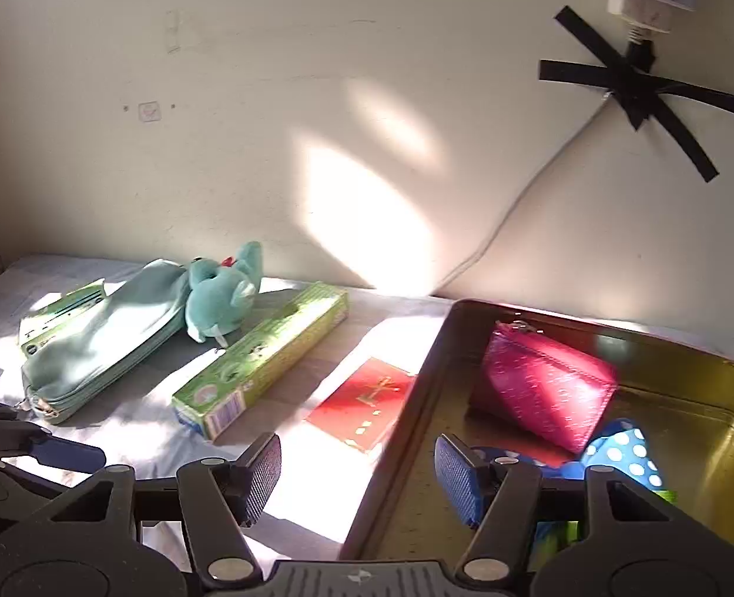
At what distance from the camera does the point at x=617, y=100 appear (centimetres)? The point at x=617, y=100 sits about 30.0 centimetres away.
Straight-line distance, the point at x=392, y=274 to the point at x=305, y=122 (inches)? Best guess: 7.4 inches.
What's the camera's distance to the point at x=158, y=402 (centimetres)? That's 34.8 centimetres.
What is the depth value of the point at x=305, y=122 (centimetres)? The camera is 40.3 centimetres from the point at x=305, y=122.
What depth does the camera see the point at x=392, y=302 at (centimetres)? I'd say 47.0 centimetres.
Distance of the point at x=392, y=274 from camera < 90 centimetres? yes
